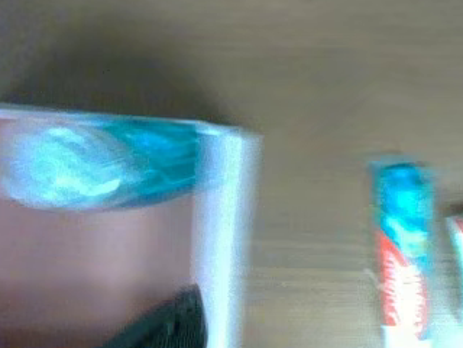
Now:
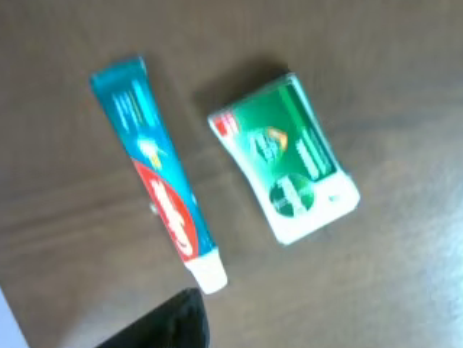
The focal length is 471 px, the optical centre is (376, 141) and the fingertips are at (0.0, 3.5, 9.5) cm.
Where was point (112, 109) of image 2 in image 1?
[376, 185]
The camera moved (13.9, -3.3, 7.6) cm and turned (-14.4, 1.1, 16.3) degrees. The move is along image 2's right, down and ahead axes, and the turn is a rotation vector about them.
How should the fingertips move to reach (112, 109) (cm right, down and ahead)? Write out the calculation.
Same point in image 1: (376, 185)
Lens distortion: small
Without the rotation = (376, 185) rotated by (14.4, -1.1, -16.3) degrees = (363, 67)
Disparity in x = 363 - 112 = 251 px
Pixels from centre = 363 - 376 = -13 px
Depth = (focal length · move right - pixels from centre · move ahead) / disparity = (471 · 13.9 - (-13) · 7.6) / 251 = (6546.9 - (-98.8)) / 251 = 6645.7 / 251 = 26.5 cm
Right of the camera = (x - centre x) · depth / focal length = (112 - 376) · 26.5 / 471 = -14.9 cm
Down from the camera = (y - centre y) · depth / focal length = (109 - 141) · 26.5 / 471 = -1.8 cm
From the fingertips = (right, down, depth) - fingertips = (-14.9, -1.8, 26.5) - (0.0, 3.5, 9.5) = (-14.9, -5.3, 17.0) cm
Is that point where the fingertips would close? no
